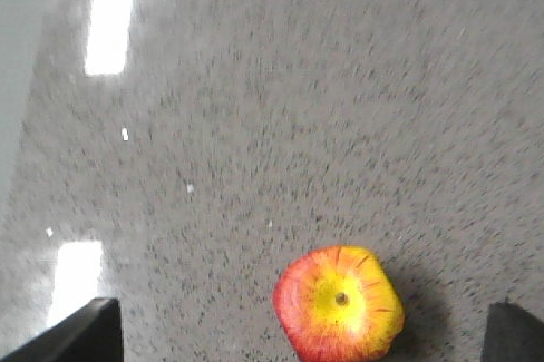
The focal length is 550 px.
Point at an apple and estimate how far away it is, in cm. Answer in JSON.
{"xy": [339, 307], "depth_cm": 27.3}
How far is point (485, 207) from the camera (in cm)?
35.1
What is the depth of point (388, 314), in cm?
26.7
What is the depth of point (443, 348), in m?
0.322
